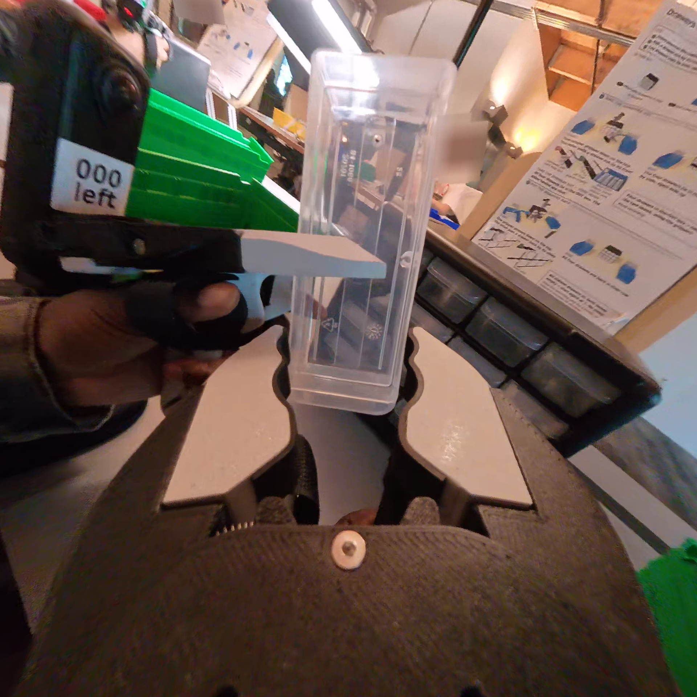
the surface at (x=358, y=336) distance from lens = 0.131m.
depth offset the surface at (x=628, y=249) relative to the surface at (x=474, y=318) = 0.191m.
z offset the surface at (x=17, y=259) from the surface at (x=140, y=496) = 0.076m.
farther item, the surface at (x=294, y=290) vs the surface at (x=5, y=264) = The surface at (x=5, y=264).
